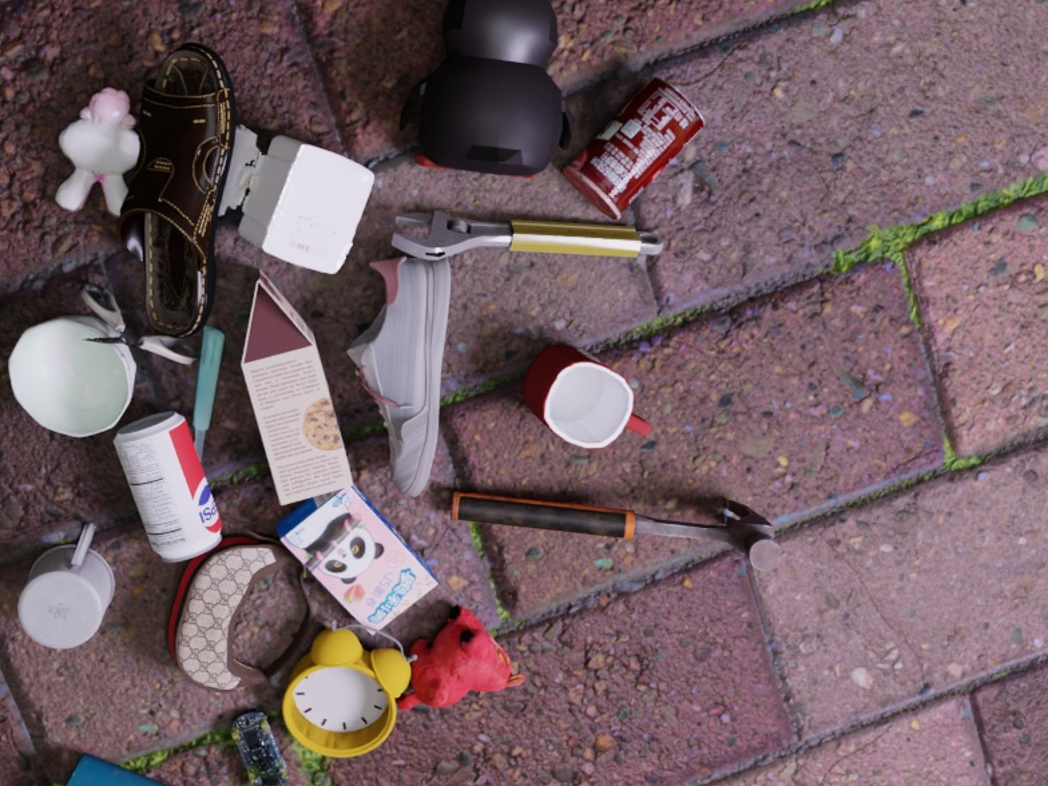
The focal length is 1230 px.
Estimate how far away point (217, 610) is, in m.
1.192
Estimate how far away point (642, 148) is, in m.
1.125
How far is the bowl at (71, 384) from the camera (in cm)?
114.8
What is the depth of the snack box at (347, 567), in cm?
121.6
